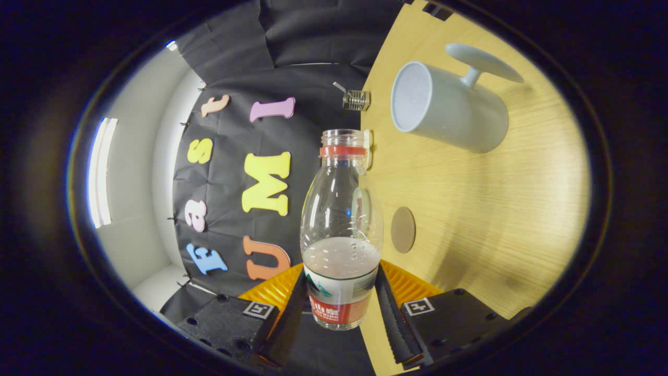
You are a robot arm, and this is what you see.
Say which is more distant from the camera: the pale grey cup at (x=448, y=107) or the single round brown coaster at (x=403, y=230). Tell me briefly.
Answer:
The single round brown coaster is further away.
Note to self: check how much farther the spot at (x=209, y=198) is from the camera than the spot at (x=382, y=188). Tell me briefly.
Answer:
The spot at (x=209, y=198) is farther by 36.1 cm.
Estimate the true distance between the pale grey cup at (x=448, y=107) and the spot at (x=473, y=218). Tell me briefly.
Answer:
The distance is about 15.6 cm.
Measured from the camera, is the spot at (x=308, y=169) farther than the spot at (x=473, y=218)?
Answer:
Yes
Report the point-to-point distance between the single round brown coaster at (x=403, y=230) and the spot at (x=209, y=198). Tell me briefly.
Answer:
I'd say 111.2 cm.
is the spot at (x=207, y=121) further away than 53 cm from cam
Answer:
Yes
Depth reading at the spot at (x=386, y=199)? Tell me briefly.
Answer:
Around 47.9 cm.
